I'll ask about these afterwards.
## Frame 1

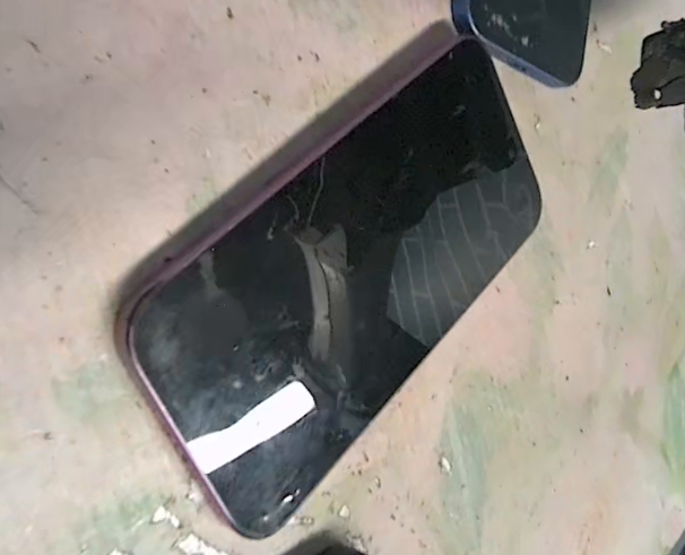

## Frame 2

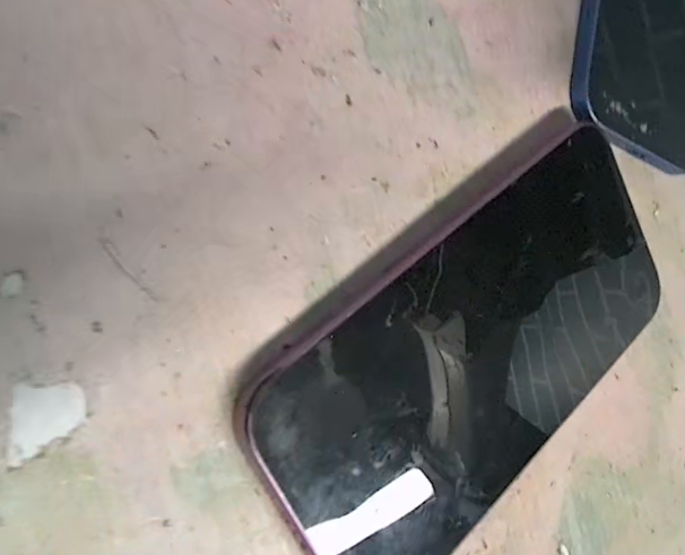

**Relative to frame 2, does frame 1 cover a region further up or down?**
Down

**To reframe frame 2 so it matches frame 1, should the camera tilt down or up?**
Down

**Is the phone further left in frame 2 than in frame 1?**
No

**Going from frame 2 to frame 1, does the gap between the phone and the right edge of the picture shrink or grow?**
Grow

